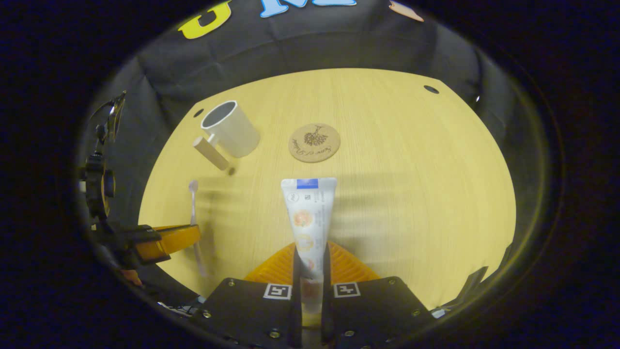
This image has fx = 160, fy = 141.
The camera is separated from the coaster near (315, 138) by 27 cm.
The camera is separated from the toothpaste by 11 cm.
The camera is separated from the short beige rod-like handle by 18 cm.
The camera is separated from the cup by 20 cm.
The estimated width of the coaster near (315, 138) is 9 cm.
The direct distance between the coaster near (315, 138) and the short beige rod-like handle near (203, 147) works out to 19 cm.
